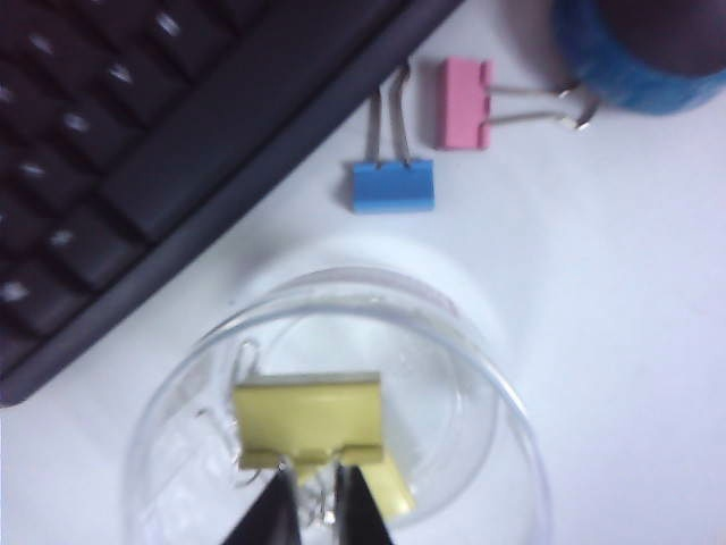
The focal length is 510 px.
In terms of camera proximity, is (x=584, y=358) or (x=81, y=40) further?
(x=584, y=358)

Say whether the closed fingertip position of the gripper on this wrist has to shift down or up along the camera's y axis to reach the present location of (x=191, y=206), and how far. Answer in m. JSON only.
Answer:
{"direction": "up", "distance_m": 0.057}

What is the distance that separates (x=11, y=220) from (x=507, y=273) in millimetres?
146

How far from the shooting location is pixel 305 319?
17.2 centimetres

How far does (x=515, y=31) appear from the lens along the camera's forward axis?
155 mm

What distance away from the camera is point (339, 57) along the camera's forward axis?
0.450ft

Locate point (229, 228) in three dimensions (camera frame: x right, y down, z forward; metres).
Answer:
(-0.044, -0.014, 0.160)

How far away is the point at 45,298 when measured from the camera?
15.2cm

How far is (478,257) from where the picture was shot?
0.17 metres

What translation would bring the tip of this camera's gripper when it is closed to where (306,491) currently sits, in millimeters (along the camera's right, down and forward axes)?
(-4, 5, 8)

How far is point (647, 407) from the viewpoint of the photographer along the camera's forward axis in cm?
17.1

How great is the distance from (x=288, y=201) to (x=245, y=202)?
0.051 feet

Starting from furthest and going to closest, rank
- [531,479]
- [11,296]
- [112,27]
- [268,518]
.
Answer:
[531,479], [11,296], [112,27], [268,518]

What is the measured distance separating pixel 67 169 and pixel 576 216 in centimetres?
14.8

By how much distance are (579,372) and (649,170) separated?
67 millimetres

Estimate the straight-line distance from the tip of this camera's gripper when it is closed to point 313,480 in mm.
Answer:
7

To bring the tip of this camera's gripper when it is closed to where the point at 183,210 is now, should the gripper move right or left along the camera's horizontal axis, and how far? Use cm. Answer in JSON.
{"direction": "left", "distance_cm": 4.5}

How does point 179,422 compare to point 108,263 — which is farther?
point 179,422

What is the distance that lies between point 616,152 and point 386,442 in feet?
0.39

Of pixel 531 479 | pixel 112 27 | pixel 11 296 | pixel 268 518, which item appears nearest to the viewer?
pixel 268 518

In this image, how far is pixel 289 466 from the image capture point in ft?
0.31

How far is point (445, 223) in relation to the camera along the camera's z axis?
16.4 cm

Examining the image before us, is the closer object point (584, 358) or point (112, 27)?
point (112, 27)

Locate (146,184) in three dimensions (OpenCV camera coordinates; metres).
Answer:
(-0.062, -0.025, 0.142)

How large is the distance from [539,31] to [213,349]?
0.470ft

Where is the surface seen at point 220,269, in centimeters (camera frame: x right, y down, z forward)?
(-5.0, -0.1, 17.0)

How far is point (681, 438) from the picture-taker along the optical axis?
17.2cm
